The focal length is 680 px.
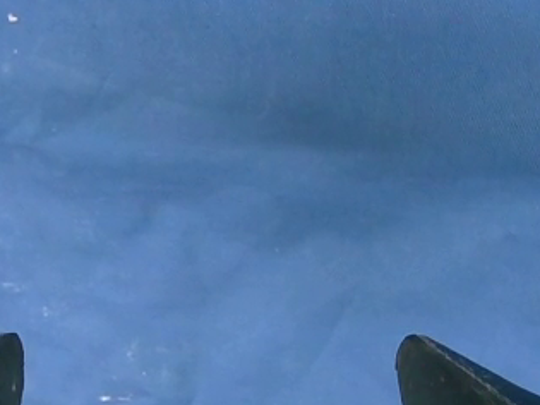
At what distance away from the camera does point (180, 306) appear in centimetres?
24.5

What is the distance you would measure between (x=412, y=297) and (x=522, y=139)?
2.57 inches

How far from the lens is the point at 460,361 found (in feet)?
0.403

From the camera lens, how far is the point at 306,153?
0.661 ft

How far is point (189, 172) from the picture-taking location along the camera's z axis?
21.1 cm

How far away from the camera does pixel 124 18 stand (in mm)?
189

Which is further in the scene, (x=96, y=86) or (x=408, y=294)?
(x=408, y=294)

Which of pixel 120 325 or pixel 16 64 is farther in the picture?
pixel 120 325

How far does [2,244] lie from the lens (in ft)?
0.794

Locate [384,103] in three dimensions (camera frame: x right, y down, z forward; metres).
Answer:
(0.031, -0.027, 0.191)

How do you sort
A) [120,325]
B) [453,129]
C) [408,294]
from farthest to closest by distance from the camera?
[120,325] → [408,294] → [453,129]

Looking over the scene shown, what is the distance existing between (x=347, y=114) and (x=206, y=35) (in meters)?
0.044

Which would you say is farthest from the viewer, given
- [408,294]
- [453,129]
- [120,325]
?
[120,325]

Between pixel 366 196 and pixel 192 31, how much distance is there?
70 mm

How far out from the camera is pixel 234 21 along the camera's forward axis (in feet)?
0.611

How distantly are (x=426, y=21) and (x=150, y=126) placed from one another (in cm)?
8.2

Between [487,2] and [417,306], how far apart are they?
0.100 m

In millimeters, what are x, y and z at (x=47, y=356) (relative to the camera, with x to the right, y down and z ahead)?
(-93, 64, 270)

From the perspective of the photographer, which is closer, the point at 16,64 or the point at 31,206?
the point at 16,64

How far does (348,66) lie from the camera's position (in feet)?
0.614

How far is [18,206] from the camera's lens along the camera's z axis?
0.756ft

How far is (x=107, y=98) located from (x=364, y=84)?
0.074 metres

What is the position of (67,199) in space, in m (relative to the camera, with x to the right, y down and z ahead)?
(-0.069, -0.001, 0.226)
